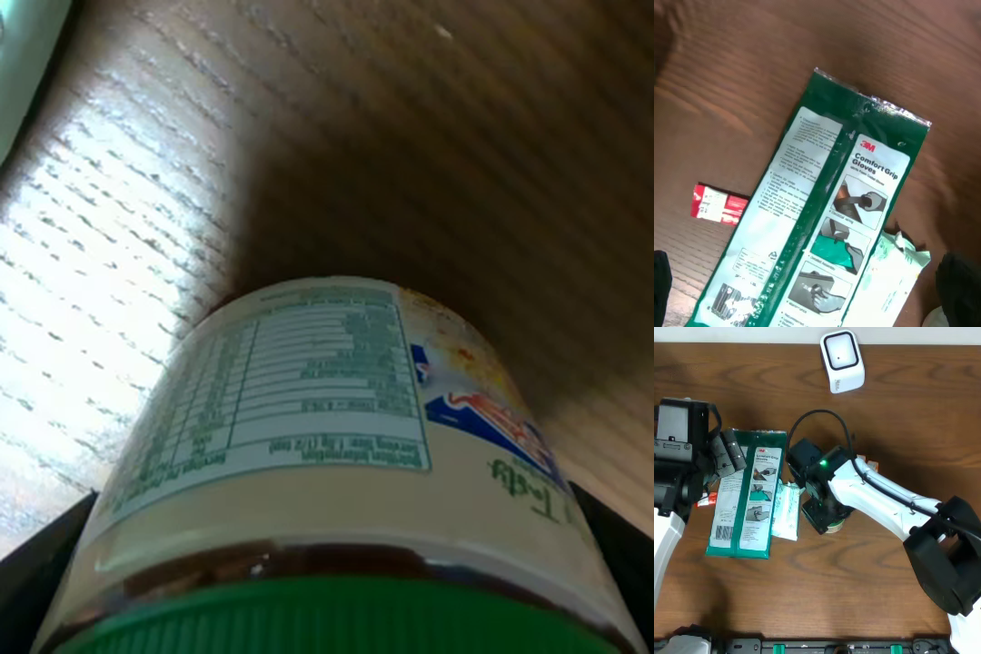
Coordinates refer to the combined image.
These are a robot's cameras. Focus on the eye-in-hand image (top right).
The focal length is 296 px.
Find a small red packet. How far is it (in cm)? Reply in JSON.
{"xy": [719, 203], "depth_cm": 30.4}
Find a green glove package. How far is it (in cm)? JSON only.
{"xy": [826, 218], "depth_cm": 29.3}
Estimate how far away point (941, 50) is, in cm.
36.4
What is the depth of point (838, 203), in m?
0.29
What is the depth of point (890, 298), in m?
0.29
